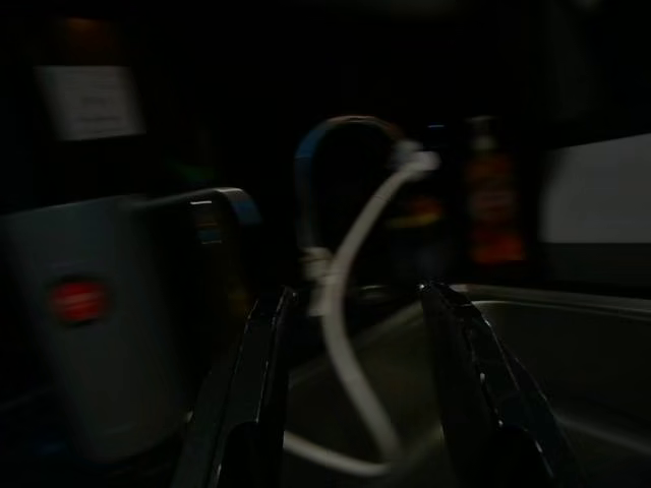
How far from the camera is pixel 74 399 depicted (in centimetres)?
35.1

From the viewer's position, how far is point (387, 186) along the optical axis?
541mm

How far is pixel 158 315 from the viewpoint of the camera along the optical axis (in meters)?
0.389

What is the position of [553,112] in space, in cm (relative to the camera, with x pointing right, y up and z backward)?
(43.6, 25.7, -82.2)

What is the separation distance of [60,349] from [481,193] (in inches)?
25.50

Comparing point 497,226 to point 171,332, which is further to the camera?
point 497,226

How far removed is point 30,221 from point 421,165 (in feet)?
1.432

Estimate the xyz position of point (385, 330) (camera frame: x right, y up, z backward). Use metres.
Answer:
(0.076, -0.131, -0.611)

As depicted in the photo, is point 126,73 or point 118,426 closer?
point 118,426

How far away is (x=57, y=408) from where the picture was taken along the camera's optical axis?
0.362m

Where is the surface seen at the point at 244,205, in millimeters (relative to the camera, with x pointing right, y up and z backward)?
(-75, 31, -352)

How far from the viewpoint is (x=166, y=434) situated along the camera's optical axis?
0.392m

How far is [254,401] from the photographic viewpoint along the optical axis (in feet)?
0.225

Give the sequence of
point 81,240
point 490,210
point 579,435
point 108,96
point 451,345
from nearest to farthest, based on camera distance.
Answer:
1. point 451,345
2. point 81,240
3. point 108,96
4. point 579,435
5. point 490,210

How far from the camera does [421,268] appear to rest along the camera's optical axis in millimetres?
732

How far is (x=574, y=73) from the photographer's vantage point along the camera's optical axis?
795 millimetres

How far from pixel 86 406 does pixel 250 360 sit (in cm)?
36.0

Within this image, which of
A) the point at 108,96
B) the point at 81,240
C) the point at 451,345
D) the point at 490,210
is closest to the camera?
the point at 451,345

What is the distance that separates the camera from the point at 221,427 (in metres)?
0.065

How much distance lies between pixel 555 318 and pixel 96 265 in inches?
23.61

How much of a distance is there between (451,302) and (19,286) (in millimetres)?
369

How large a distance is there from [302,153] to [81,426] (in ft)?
1.270

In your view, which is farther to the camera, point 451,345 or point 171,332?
point 171,332
